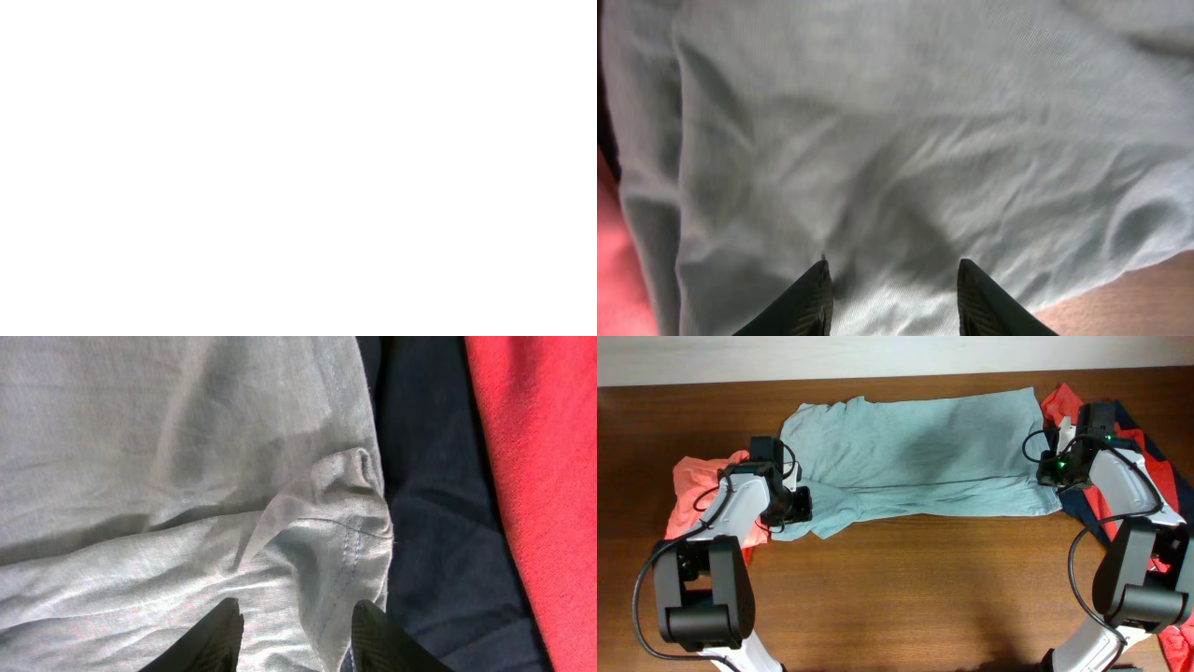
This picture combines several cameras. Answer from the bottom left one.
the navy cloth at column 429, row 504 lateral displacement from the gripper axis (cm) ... right 5.3
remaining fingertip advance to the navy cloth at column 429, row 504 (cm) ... 3.8
